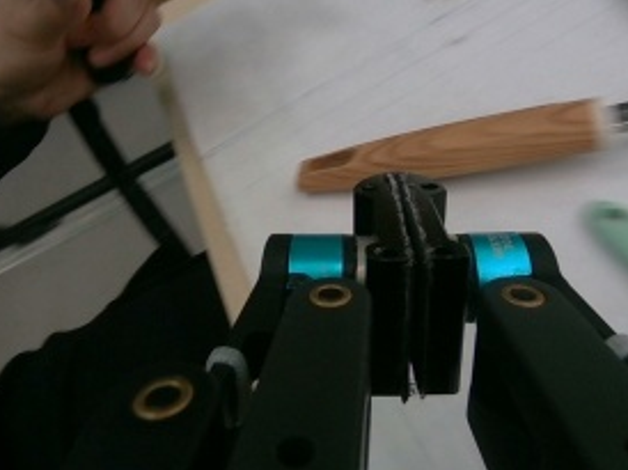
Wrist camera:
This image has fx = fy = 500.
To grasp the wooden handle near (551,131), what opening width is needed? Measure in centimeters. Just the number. 2.1
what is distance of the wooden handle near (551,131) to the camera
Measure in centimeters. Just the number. 17.3
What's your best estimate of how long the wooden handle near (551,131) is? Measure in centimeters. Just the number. 11.9
